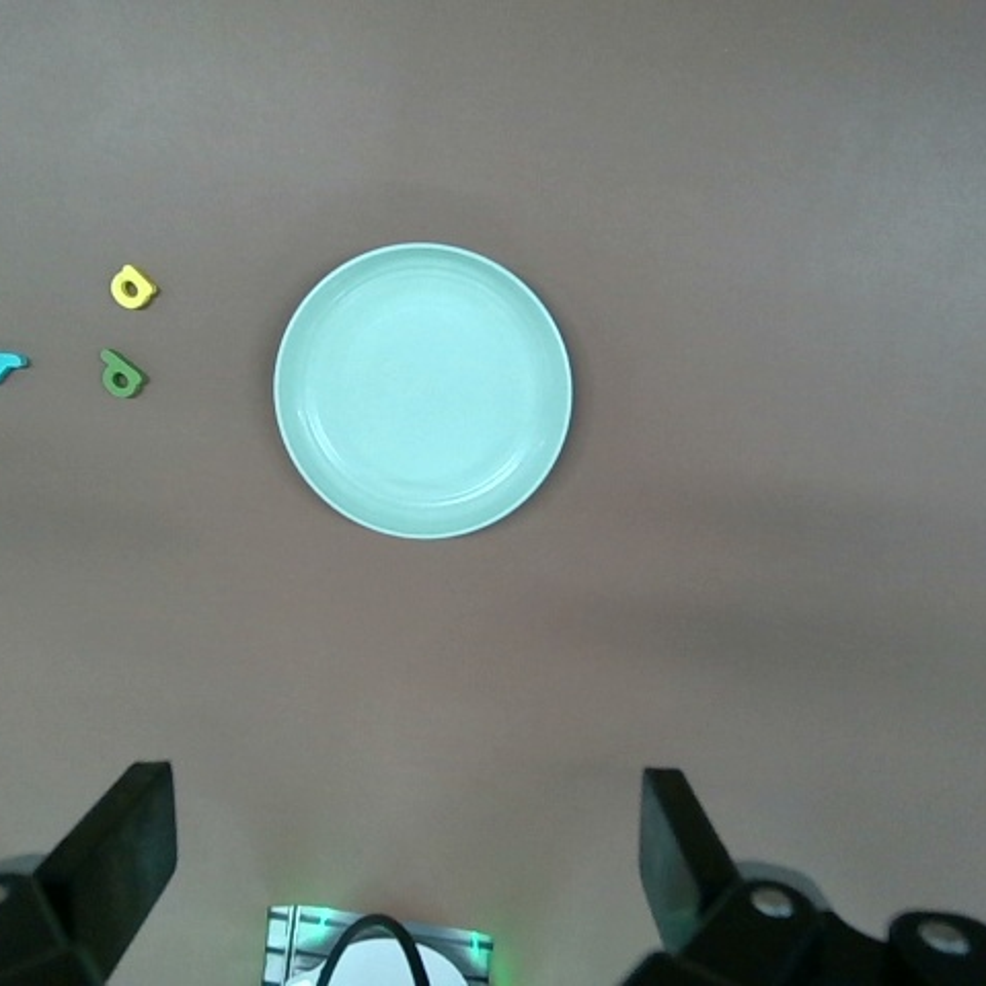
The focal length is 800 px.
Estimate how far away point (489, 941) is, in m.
0.69
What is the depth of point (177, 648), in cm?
61.8
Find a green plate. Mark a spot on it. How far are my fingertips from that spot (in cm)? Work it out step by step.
Where the fingertips would meet: at (415, 785), depth ≈ 16.4 cm
Green plate: at (422, 391), depth ≈ 55.1 cm
Forward = object depth − fingertip depth = 55.1 − 16.4 = 38.7 cm
Right of the fingertips ≈ -2.1 cm
Down from the fingertips ≈ -13.2 cm
Distance = √(forward² + right² + down²) = √(38.7² + (-2.1)² + (-13.2)²) = 40.9 cm
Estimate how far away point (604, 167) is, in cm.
51.4
